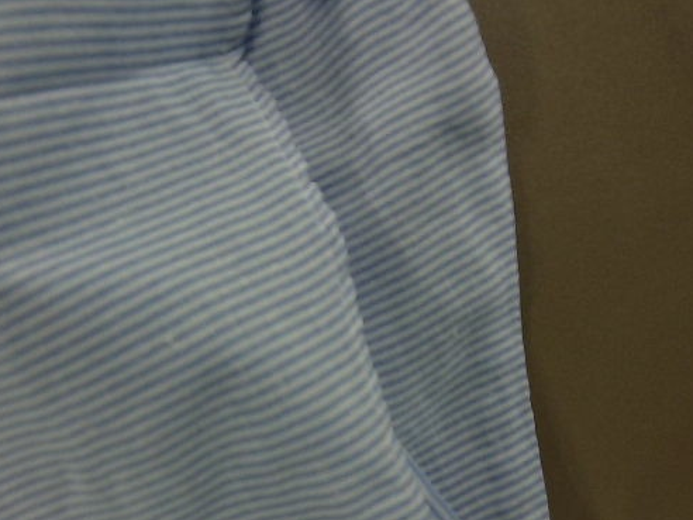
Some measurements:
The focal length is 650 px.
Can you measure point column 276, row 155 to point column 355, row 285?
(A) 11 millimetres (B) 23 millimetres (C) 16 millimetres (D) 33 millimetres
D

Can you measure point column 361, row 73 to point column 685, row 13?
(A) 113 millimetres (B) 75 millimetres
B

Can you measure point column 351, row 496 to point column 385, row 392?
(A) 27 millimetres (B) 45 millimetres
A

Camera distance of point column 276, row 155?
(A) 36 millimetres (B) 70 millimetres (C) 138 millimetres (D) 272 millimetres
C

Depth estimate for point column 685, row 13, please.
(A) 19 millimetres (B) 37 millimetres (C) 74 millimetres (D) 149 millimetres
D

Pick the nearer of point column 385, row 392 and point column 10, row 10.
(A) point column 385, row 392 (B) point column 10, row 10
B

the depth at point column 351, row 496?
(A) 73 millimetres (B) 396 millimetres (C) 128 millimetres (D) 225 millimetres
C

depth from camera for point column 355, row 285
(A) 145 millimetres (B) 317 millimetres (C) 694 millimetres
A

